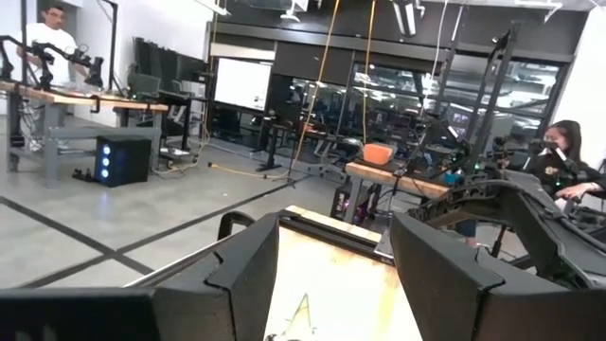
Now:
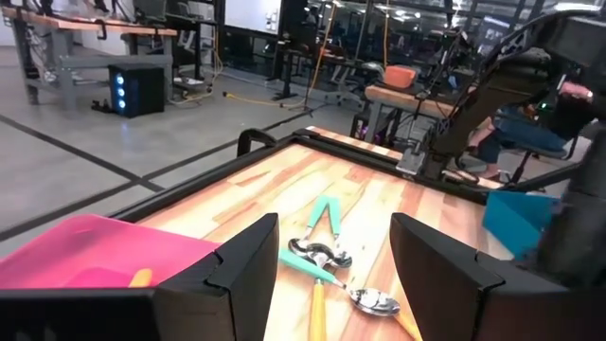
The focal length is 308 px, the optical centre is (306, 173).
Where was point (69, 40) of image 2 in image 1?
[62, 112]
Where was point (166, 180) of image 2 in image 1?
[142, 253]
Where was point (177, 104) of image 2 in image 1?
[161, 174]
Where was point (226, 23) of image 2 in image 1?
[216, 99]
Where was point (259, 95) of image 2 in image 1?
[244, 166]
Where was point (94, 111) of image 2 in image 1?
[74, 179]
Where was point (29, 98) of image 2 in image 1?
[9, 166]
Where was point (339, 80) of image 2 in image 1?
[322, 153]
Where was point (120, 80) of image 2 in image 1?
[107, 151]
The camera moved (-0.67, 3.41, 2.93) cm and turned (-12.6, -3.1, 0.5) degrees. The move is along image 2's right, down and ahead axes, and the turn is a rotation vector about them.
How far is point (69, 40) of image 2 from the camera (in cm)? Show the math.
Match in image 1: (62, 112)
Lens distortion: small
Corrected for the turn = (62, 112) rotated by (12.6, 3.1, -0.5) degrees = (72, 44)
Shift in y = 44 - 40 = 4 px, too small to triangulate
Depth by eye: about 270.4 cm
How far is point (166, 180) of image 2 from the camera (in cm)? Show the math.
Match in image 1: (142, 253)
Lens distortion: small
Corrected for the turn = (142, 253) rotated by (12.6, 3.1, -0.5) degrees = (168, 184)
Shift in y = 184 - 180 = 4 px, too small to triangulate
Depth by eye: about 211.9 cm
